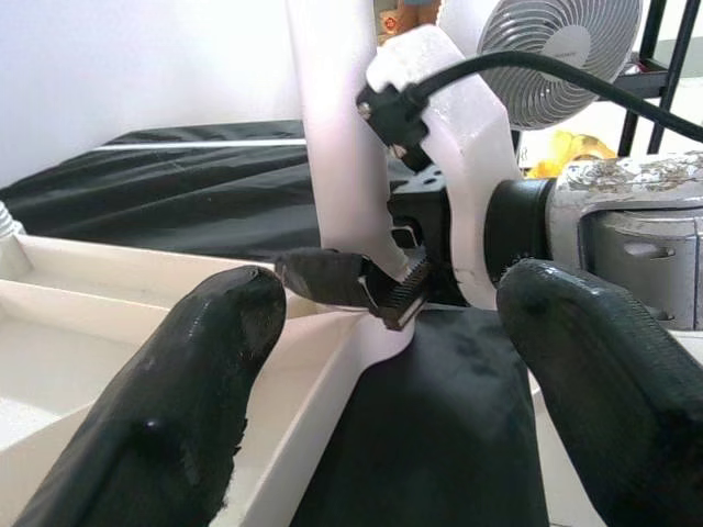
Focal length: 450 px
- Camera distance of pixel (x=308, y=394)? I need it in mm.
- Depth: 174 mm.
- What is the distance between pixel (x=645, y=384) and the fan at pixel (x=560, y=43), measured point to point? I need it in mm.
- It comes to 526 mm.
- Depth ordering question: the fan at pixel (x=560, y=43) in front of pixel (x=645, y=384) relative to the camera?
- no
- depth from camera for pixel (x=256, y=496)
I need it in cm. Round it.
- Maybe 14 cm.
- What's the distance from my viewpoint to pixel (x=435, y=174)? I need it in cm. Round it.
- Close to 19 cm.
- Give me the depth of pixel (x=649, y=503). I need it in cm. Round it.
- Approximately 6 cm.
